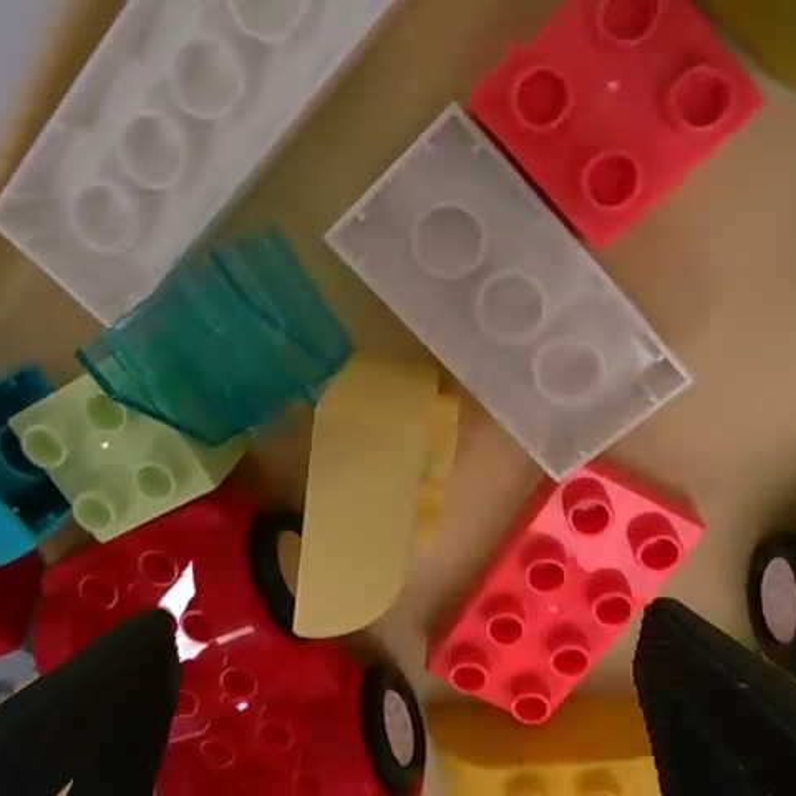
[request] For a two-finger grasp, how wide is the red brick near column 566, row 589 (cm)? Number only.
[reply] 3.2
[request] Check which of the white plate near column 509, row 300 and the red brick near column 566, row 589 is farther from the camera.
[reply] red brick
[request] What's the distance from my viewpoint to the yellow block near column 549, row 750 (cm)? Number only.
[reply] 15.0
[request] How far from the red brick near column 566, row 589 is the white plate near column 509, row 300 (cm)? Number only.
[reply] 6.5
